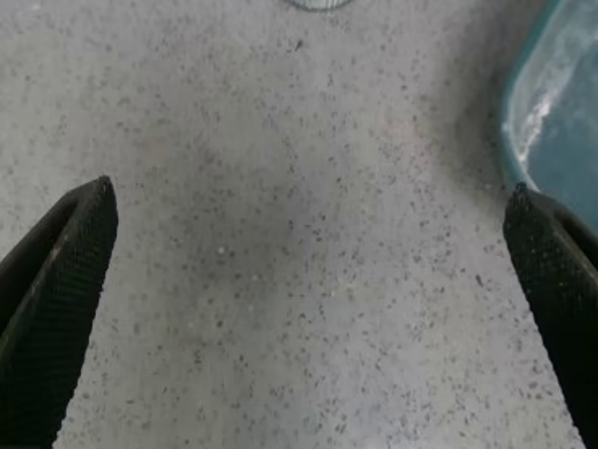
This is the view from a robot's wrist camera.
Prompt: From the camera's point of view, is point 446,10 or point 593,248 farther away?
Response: point 446,10

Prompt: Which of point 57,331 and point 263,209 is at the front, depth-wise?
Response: point 57,331

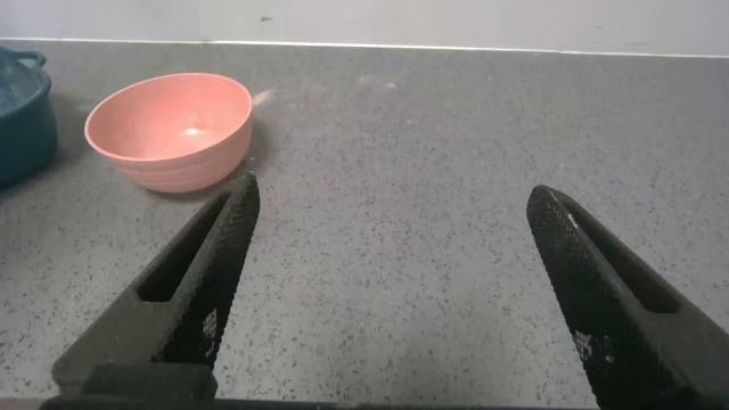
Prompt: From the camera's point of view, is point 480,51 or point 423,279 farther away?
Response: point 480,51

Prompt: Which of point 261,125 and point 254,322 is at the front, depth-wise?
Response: point 254,322

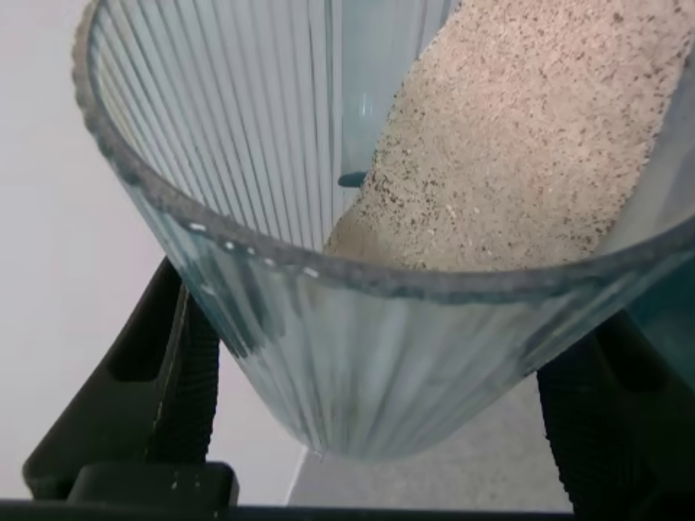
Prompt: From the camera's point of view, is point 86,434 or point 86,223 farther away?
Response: point 86,223

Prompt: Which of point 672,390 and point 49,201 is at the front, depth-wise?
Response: point 672,390

